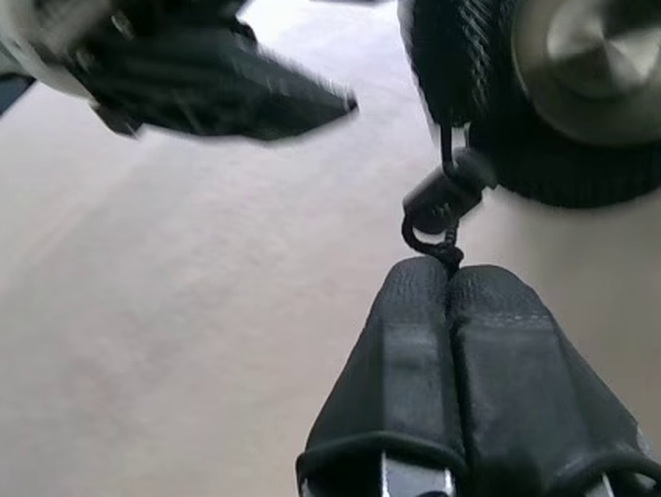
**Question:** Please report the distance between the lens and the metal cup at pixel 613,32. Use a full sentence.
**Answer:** Seen from the camera, the metal cup at pixel 613,32 lies at a depth of 13.5cm.

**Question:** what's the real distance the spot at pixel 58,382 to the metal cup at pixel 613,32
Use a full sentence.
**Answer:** The spot at pixel 58,382 and the metal cup at pixel 613,32 are 28.8cm apart.

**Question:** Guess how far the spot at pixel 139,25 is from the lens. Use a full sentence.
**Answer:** The camera depth at the spot at pixel 139,25 is 17.1cm.

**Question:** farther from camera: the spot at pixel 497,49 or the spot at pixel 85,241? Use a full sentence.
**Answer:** Between the spot at pixel 85,241 and the spot at pixel 497,49, the one that lies farther from the camera is the spot at pixel 85,241.

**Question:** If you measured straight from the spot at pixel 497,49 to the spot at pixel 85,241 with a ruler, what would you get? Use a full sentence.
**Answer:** A string stretched from the spot at pixel 497,49 to the spot at pixel 85,241 would measure 30.4cm.

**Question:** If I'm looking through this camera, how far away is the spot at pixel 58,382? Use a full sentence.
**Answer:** The z-distance from the camera to the spot at pixel 58,382 is 31.3cm.

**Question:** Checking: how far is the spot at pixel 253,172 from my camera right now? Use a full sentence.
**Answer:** The spot at pixel 253,172 has a depth from the camera of 32.9cm.

